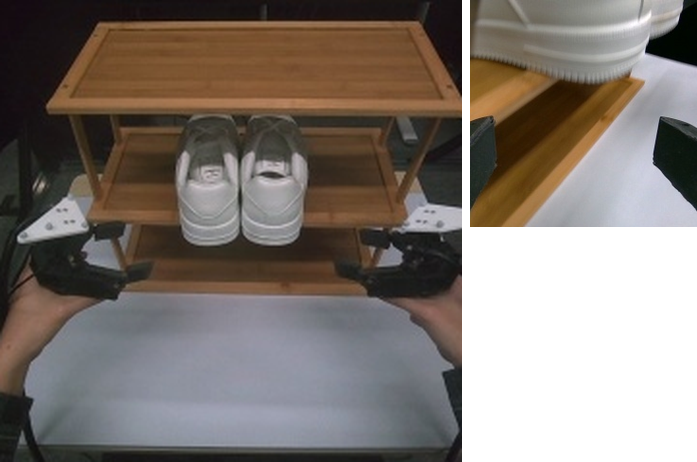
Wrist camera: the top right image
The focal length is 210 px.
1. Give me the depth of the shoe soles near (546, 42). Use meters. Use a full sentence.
The camera is separated from the shoe soles near (546, 42) by 0.151 meters.
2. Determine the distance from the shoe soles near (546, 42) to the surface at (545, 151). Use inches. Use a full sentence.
The segment joining the shoe soles near (546, 42) and the surface at (545, 151) has a length of 8.7 inches.
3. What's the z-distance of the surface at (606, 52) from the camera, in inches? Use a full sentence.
The surface at (606, 52) appears at a camera distance of 5.8 inches.
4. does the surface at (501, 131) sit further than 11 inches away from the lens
Yes
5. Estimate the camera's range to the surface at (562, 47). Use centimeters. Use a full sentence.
The distance between the lens and the surface at (562, 47) is 14.9 centimeters.
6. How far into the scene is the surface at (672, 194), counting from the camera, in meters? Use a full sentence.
From where the picture was taken, the surface at (672, 194) is about 0.307 meters away.
